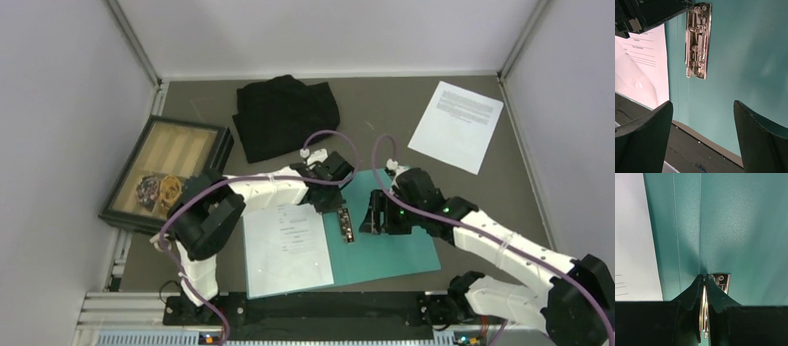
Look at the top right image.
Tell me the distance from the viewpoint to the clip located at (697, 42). 8.2 in from the camera.
